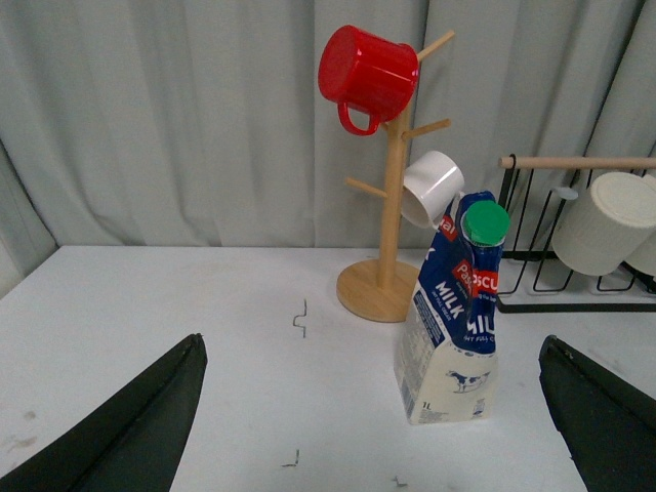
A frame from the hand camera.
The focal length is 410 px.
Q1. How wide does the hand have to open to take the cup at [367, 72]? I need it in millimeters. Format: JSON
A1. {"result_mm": 91}

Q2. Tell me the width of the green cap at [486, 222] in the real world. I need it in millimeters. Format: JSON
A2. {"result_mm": 30}

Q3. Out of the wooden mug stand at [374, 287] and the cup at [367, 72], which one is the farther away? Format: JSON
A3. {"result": "wooden mug stand"}

